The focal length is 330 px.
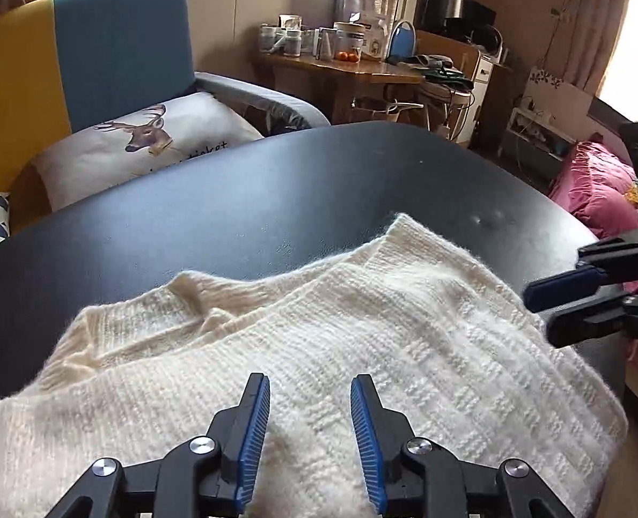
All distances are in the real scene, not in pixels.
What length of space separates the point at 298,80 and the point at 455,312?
142.1 centimetres

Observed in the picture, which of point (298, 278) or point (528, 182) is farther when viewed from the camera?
point (528, 182)

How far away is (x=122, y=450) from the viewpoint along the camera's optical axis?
110 millimetres

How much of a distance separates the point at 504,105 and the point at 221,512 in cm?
279.9

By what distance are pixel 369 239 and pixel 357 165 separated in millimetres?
161

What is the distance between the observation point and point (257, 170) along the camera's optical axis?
386 millimetres

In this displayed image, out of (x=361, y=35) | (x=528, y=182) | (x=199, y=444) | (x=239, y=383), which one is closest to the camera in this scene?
(x=199, y=444)

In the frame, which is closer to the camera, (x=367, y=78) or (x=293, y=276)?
(x=293, y=276)

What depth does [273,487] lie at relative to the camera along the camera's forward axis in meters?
0.109

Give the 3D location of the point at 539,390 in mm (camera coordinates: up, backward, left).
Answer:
(-77, -161, -139)

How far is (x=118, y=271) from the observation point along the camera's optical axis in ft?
0.775

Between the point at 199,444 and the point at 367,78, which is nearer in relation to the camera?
the point at 199,444

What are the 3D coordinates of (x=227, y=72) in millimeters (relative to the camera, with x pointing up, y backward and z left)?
(757, -1133, 351)

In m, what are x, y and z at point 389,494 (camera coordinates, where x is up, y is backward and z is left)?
(-0.053, -0.060, -0.017)

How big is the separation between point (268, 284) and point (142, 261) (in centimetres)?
11.8

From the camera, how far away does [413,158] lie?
0.487 meters

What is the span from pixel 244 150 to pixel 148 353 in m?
0.326

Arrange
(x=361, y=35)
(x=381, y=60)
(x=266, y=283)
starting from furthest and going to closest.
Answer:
(x=381, y=60) > (x=361, y=35) > (x=266, y=283)

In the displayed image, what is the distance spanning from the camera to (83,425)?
4.57 inches

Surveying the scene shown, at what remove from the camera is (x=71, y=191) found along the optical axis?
49.8 cm

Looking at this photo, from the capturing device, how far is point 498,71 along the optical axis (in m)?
2.027

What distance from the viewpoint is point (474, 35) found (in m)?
1.739

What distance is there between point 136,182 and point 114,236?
107 mm
